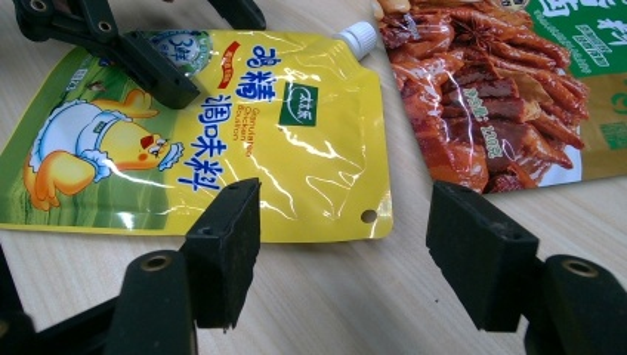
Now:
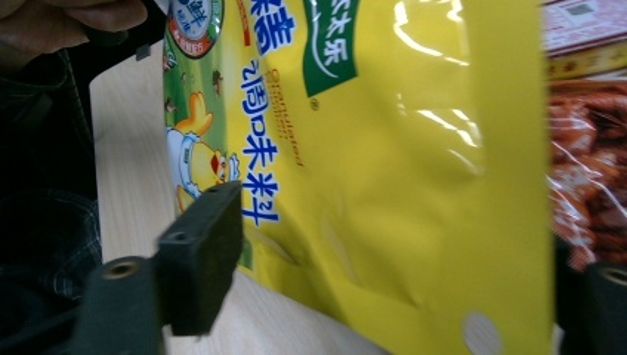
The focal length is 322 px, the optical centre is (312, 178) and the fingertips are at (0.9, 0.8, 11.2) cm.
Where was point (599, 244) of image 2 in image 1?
[445, 113]
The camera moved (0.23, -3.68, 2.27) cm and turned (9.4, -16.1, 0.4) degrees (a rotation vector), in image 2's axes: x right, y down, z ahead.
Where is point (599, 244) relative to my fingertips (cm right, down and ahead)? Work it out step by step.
In image 1: (445, 113)
Lens distortion: small
Without the rotation = (445, 113) rotated by (-9.4, 16.1, -0.4) degrees = (563, 159)
Parallax in y = 159 - 244 = -85 px
Pixels from centre = 159 - 178 = -19 px
Depth = (focal length * move down - pixels from centre * move ahead) / parallax = (322 * (-3.68) - (-19) * 2.27) / (-85) = (-1184.96 - (-43.13)) / (-85) = -1141.83 / (-85) = 13.4 cm
Right of the camera ~ 12.1 cm
Down from the camera ~ 2.8 cm
Offset = (right, down, depth) - fingertips = (12.1, 2.8, 13.4) - (0.9, 0.8, 11.2) = (11.2, 2.0, 2.2) cm
Between the fingers? no
